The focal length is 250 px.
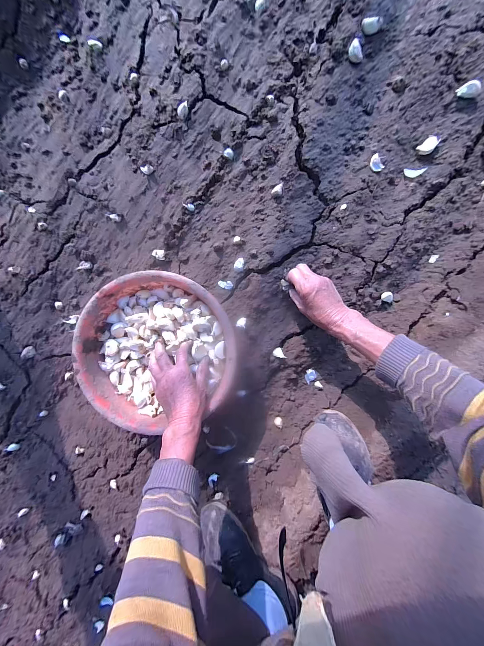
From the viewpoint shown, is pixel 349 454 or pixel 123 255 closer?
pixel 349 454

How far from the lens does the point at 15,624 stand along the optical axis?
675mm

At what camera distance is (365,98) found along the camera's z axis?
47.8cm

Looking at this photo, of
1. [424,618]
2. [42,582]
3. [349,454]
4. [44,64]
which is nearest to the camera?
[424,618]

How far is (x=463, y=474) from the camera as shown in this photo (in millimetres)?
269

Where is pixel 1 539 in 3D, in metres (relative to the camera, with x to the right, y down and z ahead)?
(-0.647, 0.580, 0.663)

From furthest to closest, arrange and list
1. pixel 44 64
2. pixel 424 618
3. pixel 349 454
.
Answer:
pixel 44 64, pixel 349 454, pixel 424 618

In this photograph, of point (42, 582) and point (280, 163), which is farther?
point (42, 582)

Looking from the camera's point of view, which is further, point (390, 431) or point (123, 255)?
point (123, 255)

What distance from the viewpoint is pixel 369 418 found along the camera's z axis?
1.589ft

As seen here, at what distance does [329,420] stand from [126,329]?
423 millimetres

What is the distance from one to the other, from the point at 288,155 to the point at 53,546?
1103mm

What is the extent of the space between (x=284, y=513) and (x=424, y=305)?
1.688 ft

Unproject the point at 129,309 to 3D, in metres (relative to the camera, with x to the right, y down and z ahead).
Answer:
(-0.216, -0.025, 0.473)

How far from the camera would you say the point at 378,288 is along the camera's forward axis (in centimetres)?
50.8

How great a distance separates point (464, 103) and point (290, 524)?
0.882 metres

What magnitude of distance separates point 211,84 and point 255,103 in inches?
3.54

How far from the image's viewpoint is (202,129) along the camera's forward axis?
0.485m

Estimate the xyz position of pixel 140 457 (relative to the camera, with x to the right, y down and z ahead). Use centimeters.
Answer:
(-23.5, 31.0, 57.2)

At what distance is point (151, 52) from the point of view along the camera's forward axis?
1.520 ft

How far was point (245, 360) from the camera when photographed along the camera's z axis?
53.0cm

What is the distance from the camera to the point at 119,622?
234 mm

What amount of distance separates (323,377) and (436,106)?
56.6cm
